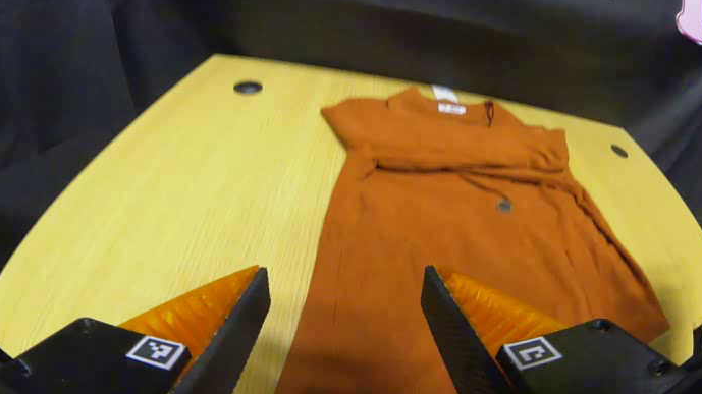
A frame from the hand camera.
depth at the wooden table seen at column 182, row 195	33.5 cm.
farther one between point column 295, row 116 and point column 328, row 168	Point column 295, row 116.
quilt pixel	Can't see any quilt.
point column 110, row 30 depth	46.2 cm.
